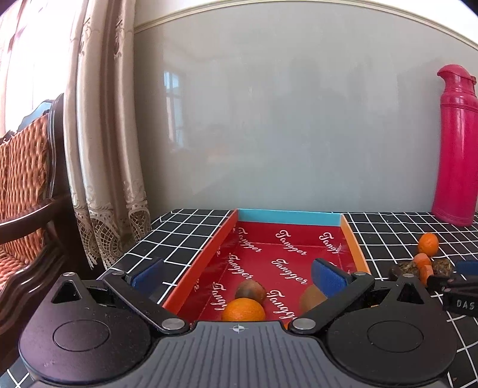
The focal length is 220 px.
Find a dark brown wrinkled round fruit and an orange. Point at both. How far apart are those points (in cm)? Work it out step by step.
Dark brown wrinkled round fruit: pixel (249, 289), depth ≈ 21.5 cm
Orange: pixel (243, 309), depth ≈ 18.1 cm
Difference in the image plane ≈ 1.0 cm
Depth difference = 21.5 - 18.1 = 3.4 cm
Straight-line distance = sqrt(difference in the image plane^2 + depth difference^2) = sqrt(1.0^2 + 3.4^2) = 3.5 cm
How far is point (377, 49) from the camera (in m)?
0.369
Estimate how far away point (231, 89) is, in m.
0.489
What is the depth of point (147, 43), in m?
0.481
